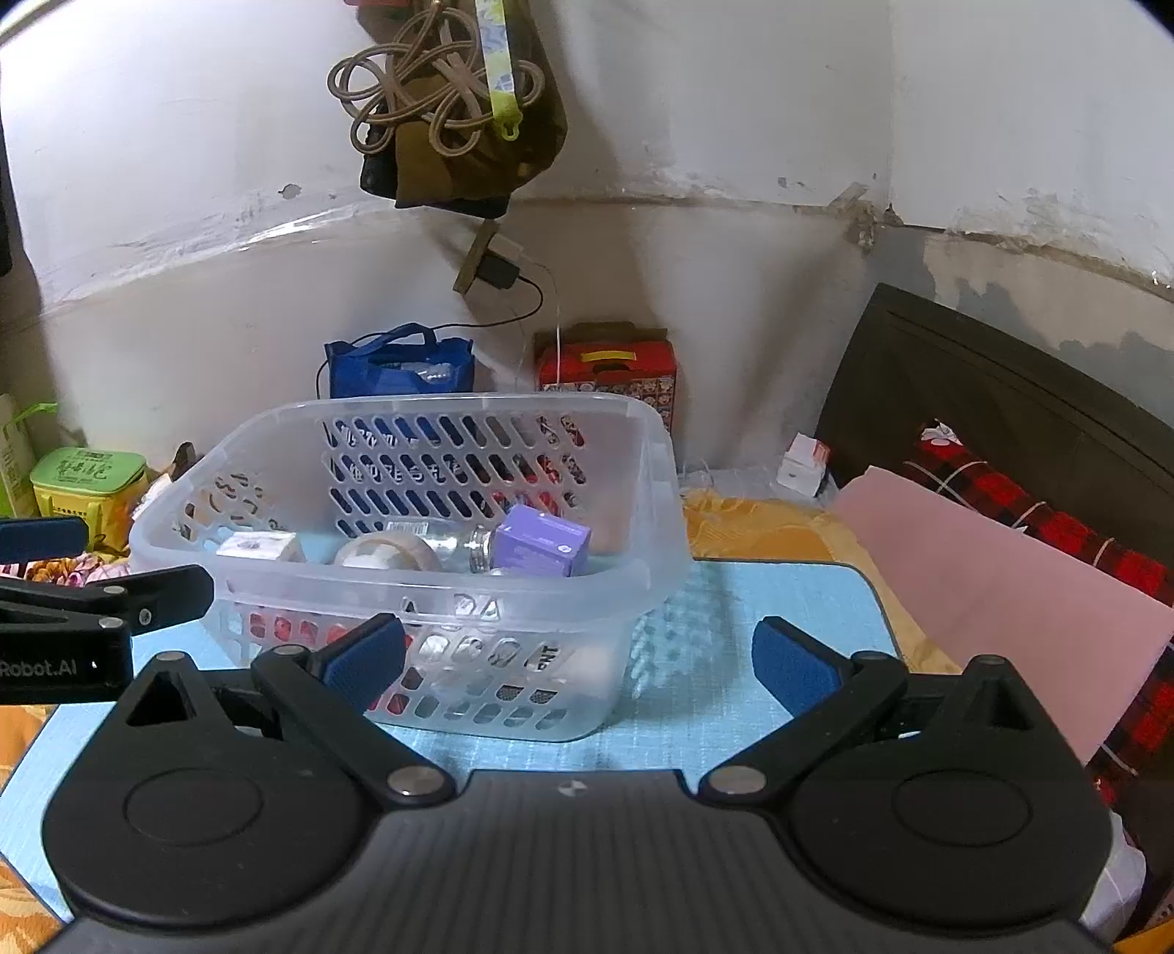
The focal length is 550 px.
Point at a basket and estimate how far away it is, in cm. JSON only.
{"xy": [507, 657], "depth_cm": 22.3}
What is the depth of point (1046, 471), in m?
0.618
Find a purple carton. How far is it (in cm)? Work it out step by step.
Position in the image: (536, 544)
Opposite edges: (494, 533), (587, 552)
Span in the image = sqrt((587 - 494)^2 + (552 - 533)^2) = 95 px
Real span: about 5.9 cm
Depth = focal length * real span / span in the image = 550 * 5.9 / 95 = 34.2 cm
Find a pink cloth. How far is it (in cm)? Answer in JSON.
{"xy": [984, 588], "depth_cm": 56.7}
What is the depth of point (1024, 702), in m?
0.062
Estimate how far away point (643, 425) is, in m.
0.314
